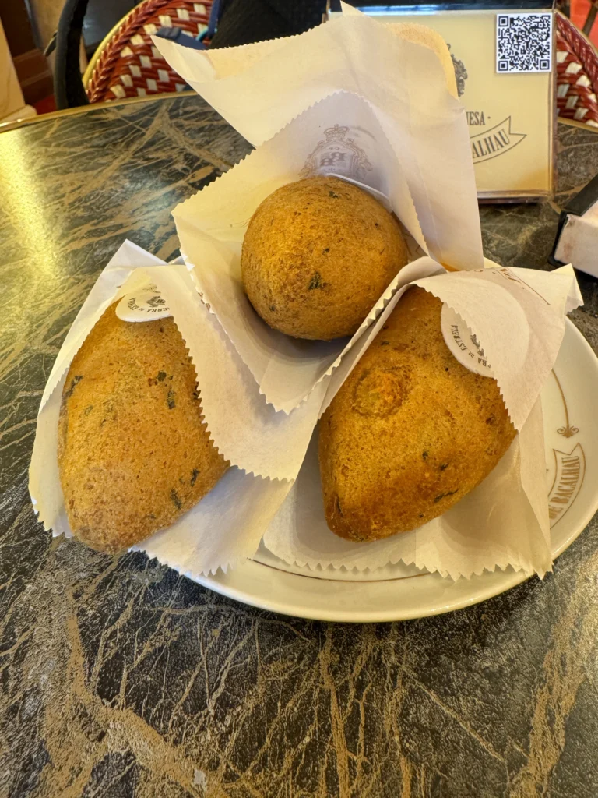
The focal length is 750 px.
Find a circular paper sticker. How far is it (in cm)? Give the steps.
Position in the image: (463, 342)
Opposite edges: (442, 305), (486, 376)
Size in pixels = sqrt((486 - 442)^2 + (376 - 305)^2) = 84 px
True size ≈ 3.2 cm
Depth = focal length * true size / size in pixels = 750 * 3.2 / 84 = 28.6 cm
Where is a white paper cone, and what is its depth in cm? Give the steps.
Position in the image: (375, 79)
Opposite edges: (156, 38), (473, 174)
Size in pixels = sqrt((473 - 156)^2 + (174 - 38)^2) = 345 px
True size ≈ 14.2 cm
Depth = focal length * true size / size in pixels = 750 * 14.2 / 345 = 30.9 cm
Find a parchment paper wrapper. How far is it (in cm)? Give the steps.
Position in the image: (237, 489)
Opposite edges: (110, 261), (240, 558)
Size in pixels = sqrt((240 - 110)^2 + (558 - 261)^2) = 324 px
True size ≈ 12.8 cm
Depth = focal length * true size / size in pixels = 750 * 12.8 / 324 = 29.6 cm
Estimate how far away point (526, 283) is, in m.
0.300
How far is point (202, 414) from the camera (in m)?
0.283
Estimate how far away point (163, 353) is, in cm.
29.3
